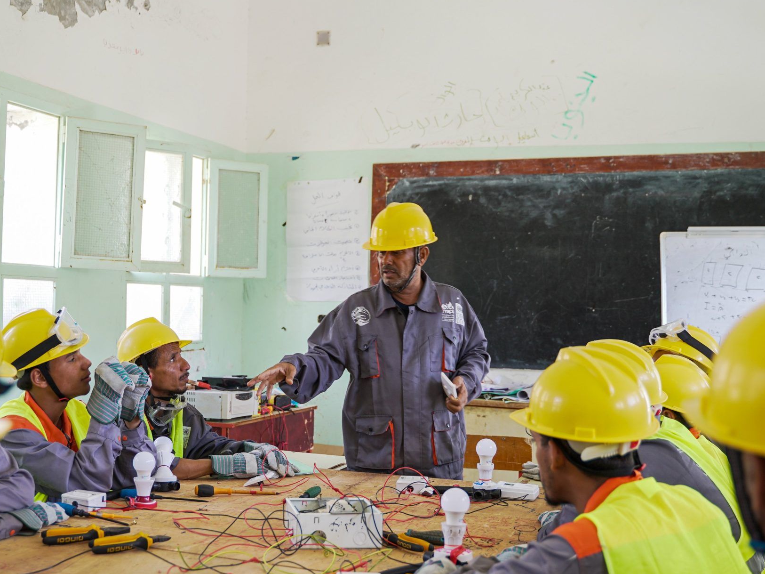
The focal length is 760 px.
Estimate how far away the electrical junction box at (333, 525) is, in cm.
232.0
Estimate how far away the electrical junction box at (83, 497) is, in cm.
261.7
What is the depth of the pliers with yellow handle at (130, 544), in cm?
216.4
